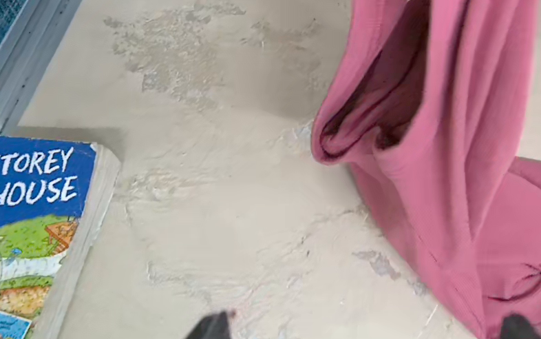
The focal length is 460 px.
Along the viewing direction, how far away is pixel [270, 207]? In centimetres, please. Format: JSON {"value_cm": 41.8}
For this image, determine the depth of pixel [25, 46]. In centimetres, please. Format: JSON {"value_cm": 50.0}
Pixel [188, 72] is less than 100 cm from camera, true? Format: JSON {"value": true}
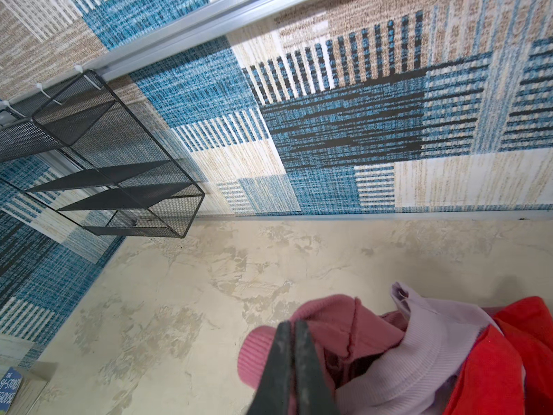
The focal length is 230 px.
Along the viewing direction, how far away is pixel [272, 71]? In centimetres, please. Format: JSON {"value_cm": 35.1}
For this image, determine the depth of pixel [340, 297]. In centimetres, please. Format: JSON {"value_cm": 11.5}
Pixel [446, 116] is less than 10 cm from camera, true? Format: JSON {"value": false}
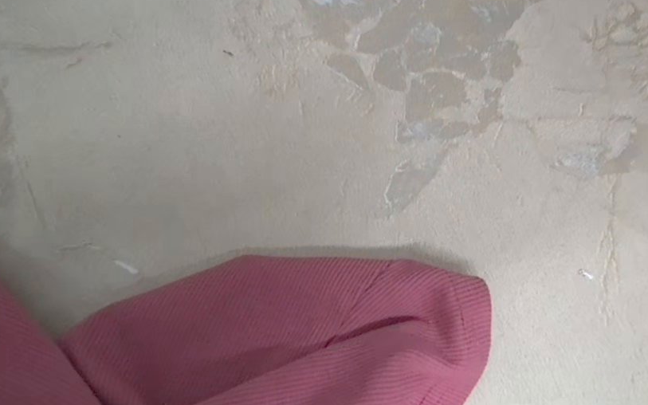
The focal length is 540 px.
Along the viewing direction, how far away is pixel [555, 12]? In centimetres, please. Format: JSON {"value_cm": 24.1}
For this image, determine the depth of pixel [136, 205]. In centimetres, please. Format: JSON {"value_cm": 23.8}
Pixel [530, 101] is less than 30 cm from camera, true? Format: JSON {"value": true}
